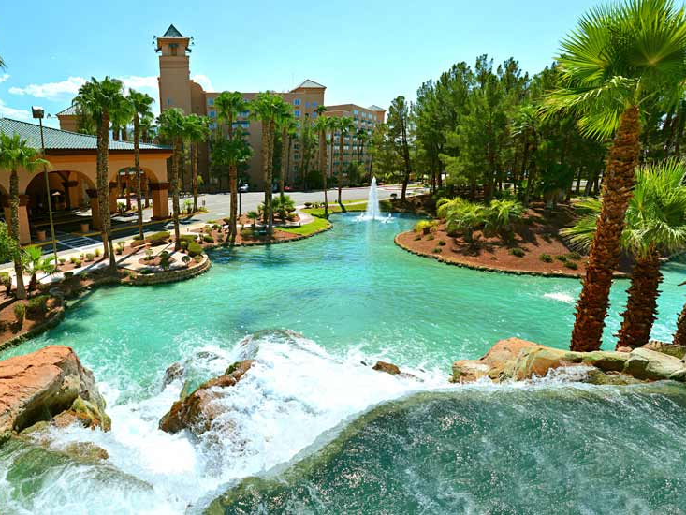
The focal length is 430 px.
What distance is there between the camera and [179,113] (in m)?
31.6

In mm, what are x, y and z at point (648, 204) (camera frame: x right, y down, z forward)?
(7549, -1315, 11122)

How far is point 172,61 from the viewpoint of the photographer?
238ft

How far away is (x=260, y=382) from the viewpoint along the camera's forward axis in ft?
37.0

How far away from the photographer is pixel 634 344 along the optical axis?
1215 centimetres

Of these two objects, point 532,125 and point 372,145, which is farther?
point 372,145

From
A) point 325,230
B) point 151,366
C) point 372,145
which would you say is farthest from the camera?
point 372,145

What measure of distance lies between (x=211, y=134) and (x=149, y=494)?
7746 centimetres

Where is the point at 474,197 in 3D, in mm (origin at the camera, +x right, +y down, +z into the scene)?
(15123, -6970, 50612)

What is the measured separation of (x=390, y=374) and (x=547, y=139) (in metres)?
33.1

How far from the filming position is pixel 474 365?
13606 millimetres

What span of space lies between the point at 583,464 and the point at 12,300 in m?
22.5

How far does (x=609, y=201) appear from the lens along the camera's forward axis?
1081cm

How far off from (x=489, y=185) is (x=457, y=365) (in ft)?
107

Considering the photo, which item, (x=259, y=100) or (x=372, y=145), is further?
(x=372, y=145)

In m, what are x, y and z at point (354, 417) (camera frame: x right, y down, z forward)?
(0.22, 3.33, 9.04)

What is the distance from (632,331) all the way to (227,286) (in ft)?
61.5

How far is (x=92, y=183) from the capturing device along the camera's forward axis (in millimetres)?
35373

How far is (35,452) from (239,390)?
4346mm

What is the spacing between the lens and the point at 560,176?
3738 centimetres

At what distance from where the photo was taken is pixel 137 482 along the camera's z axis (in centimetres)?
712

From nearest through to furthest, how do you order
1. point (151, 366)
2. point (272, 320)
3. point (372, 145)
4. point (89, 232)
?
point (151, 366) < point (272, 320) < point (89, 232) < point (372, 145)

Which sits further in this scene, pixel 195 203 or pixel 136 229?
pixel 195 203
